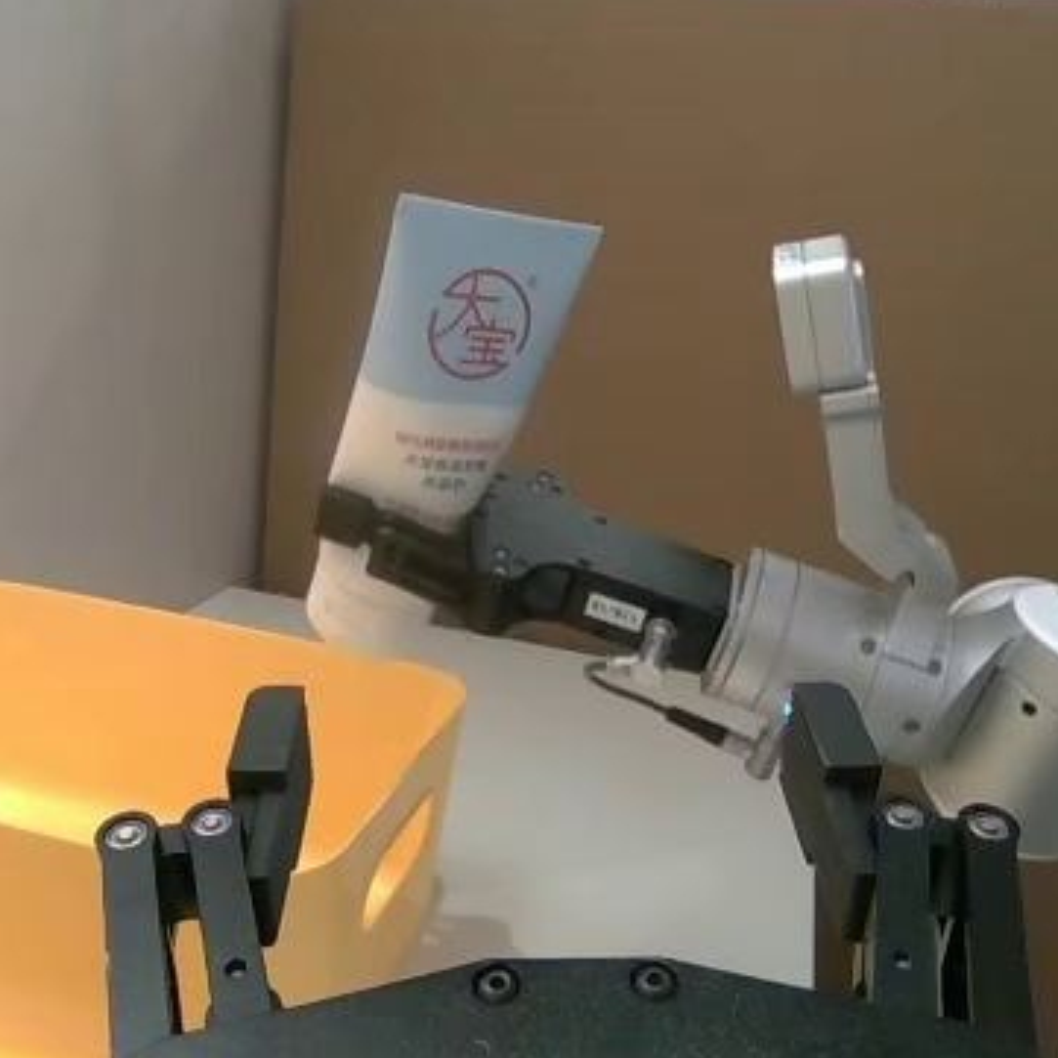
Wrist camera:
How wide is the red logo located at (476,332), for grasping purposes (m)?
Maybe 0.033 m.
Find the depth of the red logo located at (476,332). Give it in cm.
37.7 cm or so.
